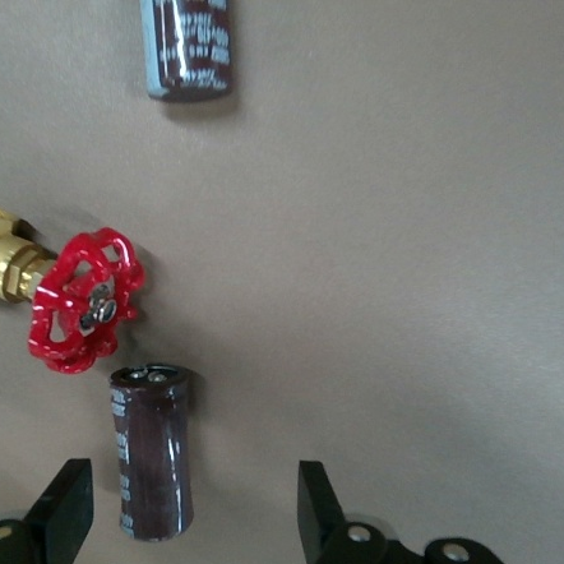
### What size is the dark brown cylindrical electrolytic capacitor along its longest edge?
I'd guess 7 centimeters.

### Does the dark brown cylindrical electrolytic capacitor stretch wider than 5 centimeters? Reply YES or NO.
NO

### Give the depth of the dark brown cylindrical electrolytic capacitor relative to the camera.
Close to 18 centimeters.

